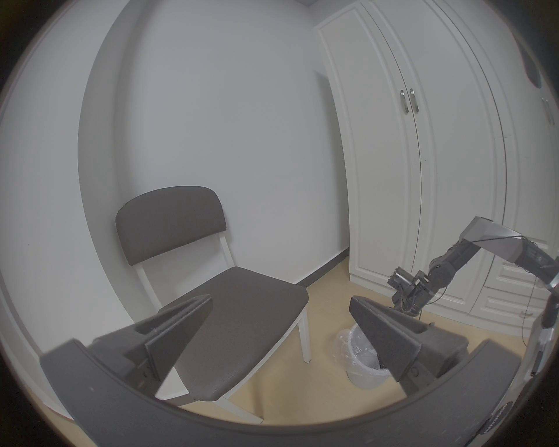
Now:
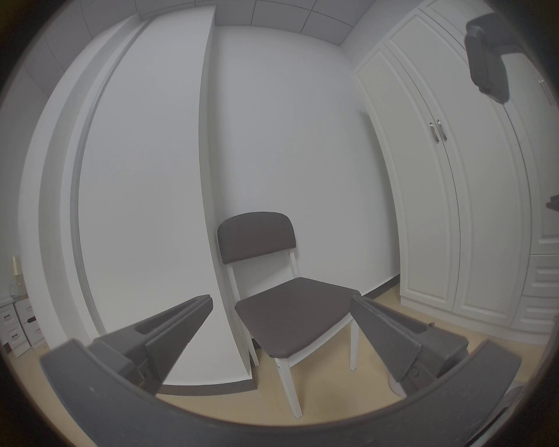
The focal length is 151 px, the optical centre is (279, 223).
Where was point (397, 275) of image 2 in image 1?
[345, 251]
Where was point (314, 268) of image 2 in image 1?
[254, 251]
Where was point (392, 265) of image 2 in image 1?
[339, 241]
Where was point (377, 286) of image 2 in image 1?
[325, 263]
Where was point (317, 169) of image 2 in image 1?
[257, 131]
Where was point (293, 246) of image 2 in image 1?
[224, 229]
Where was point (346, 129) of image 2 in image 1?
[298, 89]
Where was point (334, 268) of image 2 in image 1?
[277, 249]
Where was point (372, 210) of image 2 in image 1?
[320, 183]
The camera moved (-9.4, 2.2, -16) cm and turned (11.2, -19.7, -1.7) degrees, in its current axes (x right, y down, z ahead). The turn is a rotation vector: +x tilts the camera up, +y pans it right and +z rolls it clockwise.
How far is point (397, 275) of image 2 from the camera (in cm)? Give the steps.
Match in image 1: (345, 251)
Lens distortion: too large to triangulate
Depth by eye ≈ 111.0 cm
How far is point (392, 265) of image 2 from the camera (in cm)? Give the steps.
Match in image 1: (339, 241)
Lens distortion: too large to triangulate
Depth by eye ≈ 109.3 cm
